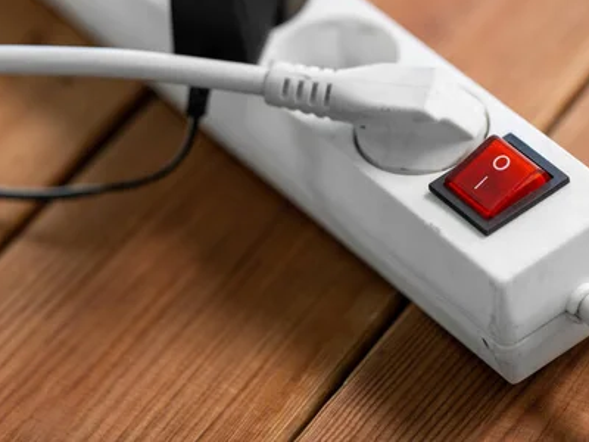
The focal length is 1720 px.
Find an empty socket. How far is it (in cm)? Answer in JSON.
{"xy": [334, 44], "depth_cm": 51.5}
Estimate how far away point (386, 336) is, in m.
0.480
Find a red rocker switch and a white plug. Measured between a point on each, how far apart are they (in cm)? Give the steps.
Red rocker switch: at (498, 183), depth: about 45.7 cm
White plug: at (388, 111), depth: about 46.0 cm
Offset in the image plane: about 3.5 cm
Depth offset = 46.0 - 45.7 = 0.3 cm
Distance = sqrt(offset in the image plane^2 + depth offset^2) = sqrt(3.5^2 + 0.3^2) = 3.5 cm
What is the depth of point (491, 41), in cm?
53.1
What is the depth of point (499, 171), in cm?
45.9
